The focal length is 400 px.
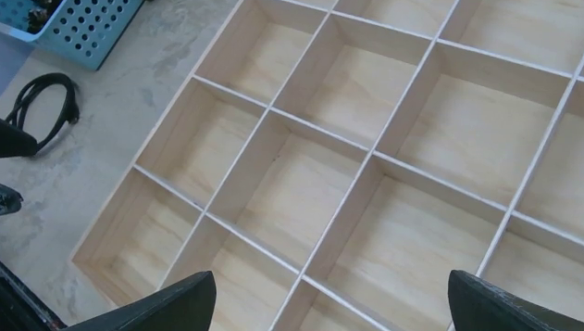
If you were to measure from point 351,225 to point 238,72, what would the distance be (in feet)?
0.763

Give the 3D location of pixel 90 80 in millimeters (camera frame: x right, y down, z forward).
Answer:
(-276, -117, 587)

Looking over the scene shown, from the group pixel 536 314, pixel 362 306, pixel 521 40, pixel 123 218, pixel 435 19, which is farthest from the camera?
pixel 123 218

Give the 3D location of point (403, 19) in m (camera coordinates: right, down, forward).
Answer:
(0.112, -0.146, 0.398)

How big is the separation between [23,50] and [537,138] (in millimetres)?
743

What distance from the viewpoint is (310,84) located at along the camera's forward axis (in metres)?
0.406

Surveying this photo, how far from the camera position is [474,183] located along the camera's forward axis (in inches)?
12.24

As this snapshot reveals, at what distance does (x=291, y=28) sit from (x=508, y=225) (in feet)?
1.022

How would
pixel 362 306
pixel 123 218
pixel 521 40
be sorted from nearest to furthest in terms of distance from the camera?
pixel 362 306
pixel 521 40
pixel 123 218

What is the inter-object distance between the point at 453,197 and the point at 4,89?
0.704 m

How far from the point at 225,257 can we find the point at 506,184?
26.0cm

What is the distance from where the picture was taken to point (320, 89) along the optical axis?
16.16 inches

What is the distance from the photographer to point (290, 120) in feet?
1.193

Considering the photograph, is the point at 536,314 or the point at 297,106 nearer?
the point at 536,314

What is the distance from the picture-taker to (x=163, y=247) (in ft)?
1.398

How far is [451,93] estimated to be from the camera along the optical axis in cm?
34.8

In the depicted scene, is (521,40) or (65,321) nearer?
(521,40)

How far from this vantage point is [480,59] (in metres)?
0.308

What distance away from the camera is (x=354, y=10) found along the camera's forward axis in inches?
16.24

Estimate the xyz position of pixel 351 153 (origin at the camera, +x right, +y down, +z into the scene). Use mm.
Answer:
(52, -10, 347)

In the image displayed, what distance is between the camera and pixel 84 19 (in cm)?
54.0

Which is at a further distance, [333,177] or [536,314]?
[333,177]

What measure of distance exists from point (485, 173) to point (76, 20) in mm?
513
